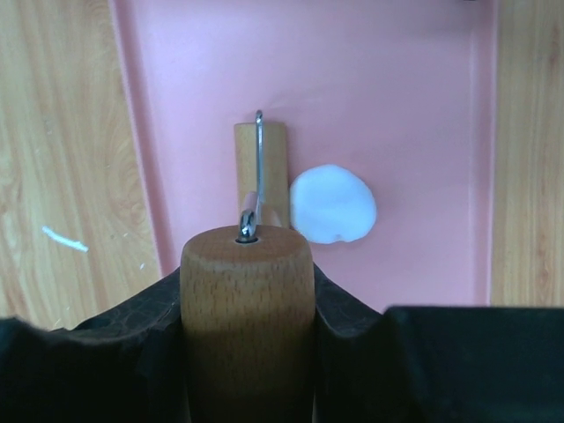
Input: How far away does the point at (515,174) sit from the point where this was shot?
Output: 10.0 inches.
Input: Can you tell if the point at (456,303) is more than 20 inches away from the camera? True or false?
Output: False.
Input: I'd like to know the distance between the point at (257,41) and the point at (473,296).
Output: 9.0 inches.
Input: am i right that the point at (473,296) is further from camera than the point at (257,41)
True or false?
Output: True.
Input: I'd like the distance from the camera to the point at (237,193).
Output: 9.9 inches.
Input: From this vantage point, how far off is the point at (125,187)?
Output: 9.8 inches.
